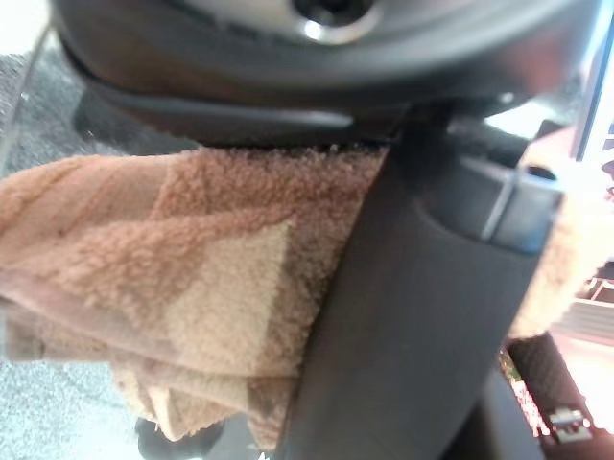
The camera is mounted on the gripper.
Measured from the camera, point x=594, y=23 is 0.043 metres away.
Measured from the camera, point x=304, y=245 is 0.077 metres away.
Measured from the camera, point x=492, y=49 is 0.044 metres away.
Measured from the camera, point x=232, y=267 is 0.077 metres away.
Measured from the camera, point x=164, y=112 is 0.061 metres away.
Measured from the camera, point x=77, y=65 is 0.055 metres away.
